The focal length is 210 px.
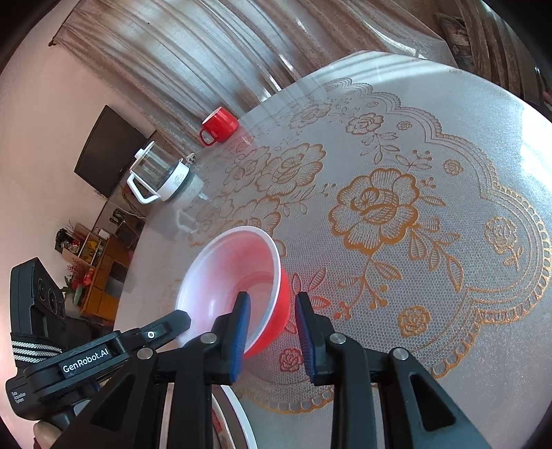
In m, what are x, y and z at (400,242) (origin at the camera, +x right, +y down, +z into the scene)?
(0.097, 0.001, 0.139)

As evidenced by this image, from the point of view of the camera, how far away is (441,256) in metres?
0.11

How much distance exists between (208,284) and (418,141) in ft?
0.86

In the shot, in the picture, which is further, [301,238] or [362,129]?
[362,129]

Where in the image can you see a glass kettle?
(158,173)

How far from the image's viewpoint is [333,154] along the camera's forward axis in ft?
0.78

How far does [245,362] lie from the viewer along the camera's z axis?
0.16 m

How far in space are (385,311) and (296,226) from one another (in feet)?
0.40

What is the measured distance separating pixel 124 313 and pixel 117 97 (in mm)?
1920

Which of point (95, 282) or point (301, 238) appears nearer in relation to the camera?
point (301, 238)

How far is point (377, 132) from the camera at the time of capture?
0.687ft

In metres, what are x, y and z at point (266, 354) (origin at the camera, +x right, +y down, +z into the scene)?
(-0.004, 0.093, 0.158)

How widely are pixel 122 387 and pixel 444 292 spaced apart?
172mm

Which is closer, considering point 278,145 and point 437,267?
point 437,267

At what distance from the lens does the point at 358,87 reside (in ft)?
0.98

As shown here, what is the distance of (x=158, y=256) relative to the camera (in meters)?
0.42

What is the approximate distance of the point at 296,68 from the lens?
3.898ft

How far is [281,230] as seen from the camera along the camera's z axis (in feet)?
0.74

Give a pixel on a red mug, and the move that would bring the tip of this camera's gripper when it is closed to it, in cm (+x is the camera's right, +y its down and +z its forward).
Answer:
(219, 126), offset (-14.6, -36.1, 39.7)
